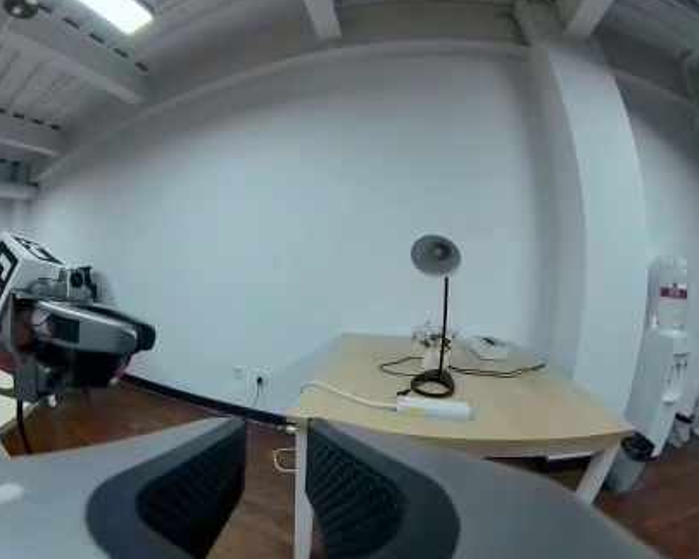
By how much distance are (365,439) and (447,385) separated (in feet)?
2.901

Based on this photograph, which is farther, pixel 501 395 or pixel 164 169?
pixel 164 169

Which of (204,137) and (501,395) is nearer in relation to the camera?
(501,395)

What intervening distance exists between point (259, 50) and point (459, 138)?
1640mm

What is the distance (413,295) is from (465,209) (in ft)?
1.864

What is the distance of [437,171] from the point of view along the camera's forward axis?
1.503 m

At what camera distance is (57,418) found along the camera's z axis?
1.148 m

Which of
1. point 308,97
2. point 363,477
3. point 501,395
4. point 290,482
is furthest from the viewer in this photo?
point 308,97

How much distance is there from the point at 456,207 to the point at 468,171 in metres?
0.228

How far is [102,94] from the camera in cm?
175.4

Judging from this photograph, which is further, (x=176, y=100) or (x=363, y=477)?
(x=176, y=100)

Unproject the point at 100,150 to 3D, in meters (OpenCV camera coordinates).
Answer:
(-2.696, -1.571, 1.938)

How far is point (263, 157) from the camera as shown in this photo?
1.674 m

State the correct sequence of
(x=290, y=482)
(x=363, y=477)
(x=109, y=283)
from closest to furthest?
(x=363, y=477)
(x=290, y=482)
(x=109, y=283)

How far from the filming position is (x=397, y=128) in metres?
1.528

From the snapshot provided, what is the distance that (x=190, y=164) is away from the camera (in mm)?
1770

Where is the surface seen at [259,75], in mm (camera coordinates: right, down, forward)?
(-600, -1626, 1681)

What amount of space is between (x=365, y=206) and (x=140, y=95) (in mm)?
2451

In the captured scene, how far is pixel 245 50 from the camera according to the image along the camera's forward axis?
5.408ft

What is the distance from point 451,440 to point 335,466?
0.640 m

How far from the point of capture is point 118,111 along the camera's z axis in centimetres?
187.6

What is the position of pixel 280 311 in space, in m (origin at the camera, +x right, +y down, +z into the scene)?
(-0.454, 0.214, 1.691)

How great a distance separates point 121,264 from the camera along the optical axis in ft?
6.319
